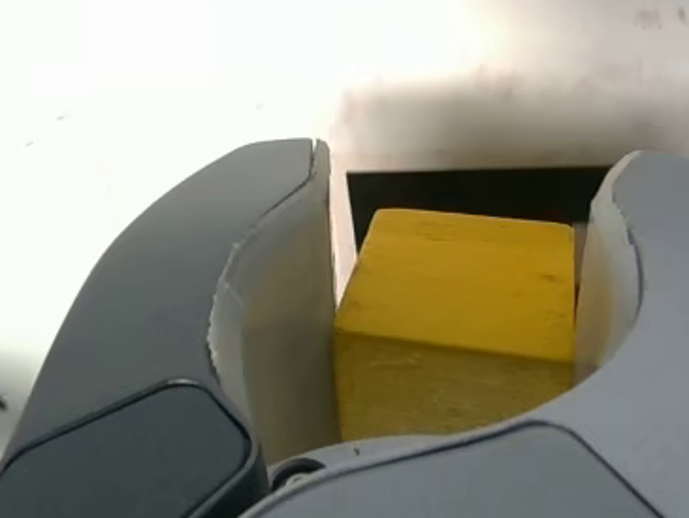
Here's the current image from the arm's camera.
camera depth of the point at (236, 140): 21.7 centimeters
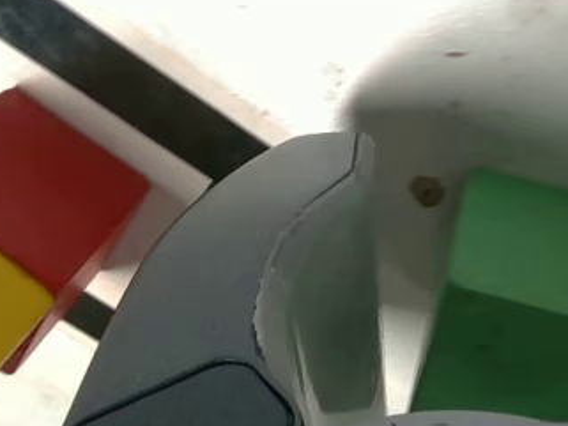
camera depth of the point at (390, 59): 13.6 centimeters
